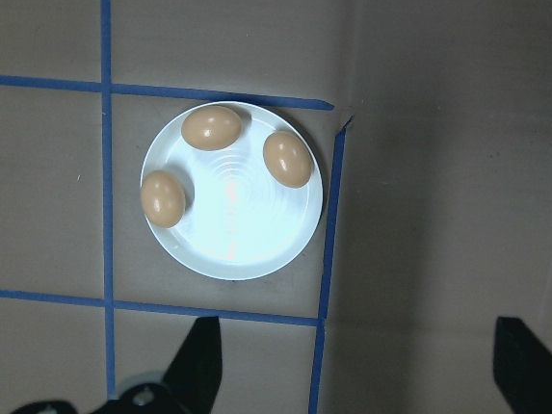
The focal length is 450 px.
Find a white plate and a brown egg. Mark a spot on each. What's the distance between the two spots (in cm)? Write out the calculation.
White plate: at (245, 225), depth ≈ 46.4 cm
Brown egg: at (210, 127), depth ≈ 41.4 cm
Difference across the image ≈ 9.9 cm
Depth difference = 46.4 - 41.4 = 5.0 cm
Total distance = √(difference across the image² + depth difference²) = √(9.9² + 5.0²) = 11.1 cm
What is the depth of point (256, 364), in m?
0.50
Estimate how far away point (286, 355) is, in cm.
49.8
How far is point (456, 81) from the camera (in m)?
0.43
